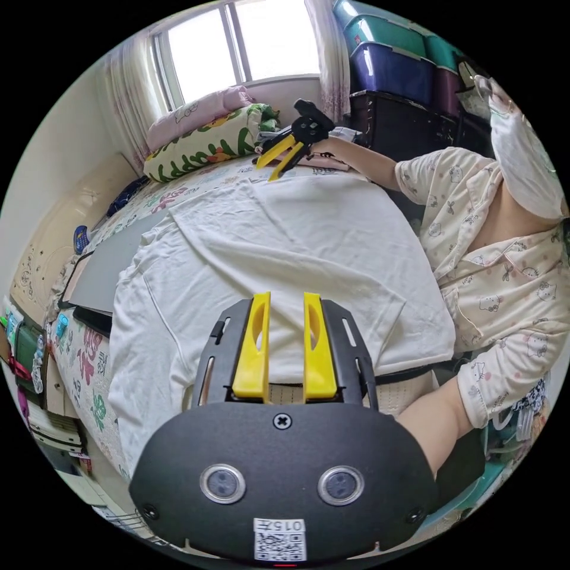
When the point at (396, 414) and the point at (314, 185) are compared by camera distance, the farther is the point at (314, 185).
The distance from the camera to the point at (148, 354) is 401 mm.
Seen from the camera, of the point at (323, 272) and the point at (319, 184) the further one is the point at (319, 184).
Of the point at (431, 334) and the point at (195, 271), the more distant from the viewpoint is the point at (195, 271).
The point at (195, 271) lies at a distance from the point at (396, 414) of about 748 mm.
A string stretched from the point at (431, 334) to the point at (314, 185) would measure 797 mm.
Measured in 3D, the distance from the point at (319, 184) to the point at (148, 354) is 1018 mm.
